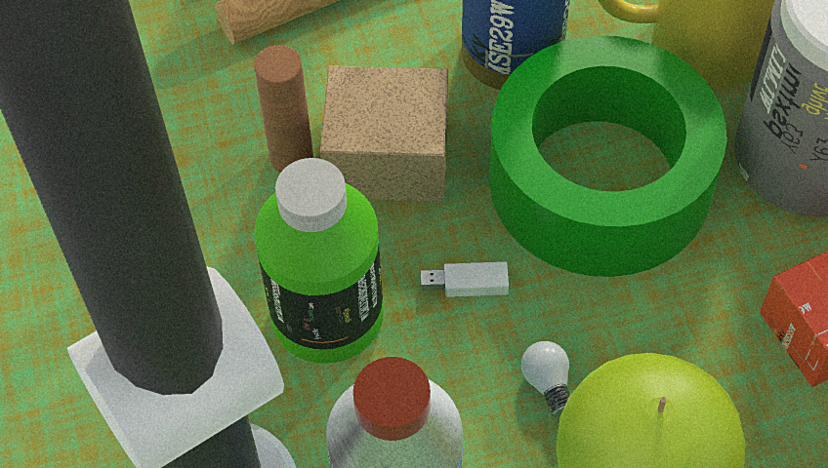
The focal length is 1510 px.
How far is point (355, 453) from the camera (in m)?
0.600
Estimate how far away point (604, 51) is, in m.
0.770
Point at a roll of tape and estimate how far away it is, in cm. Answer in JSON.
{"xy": [625, 98], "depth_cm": 78.5}
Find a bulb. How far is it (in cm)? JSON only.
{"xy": [548, 373], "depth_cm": 70.7}
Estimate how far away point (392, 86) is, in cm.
76.7
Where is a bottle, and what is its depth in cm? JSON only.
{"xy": [320, 263], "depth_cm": 66.2}
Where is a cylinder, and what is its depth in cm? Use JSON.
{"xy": [283, 105], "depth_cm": 73.9}
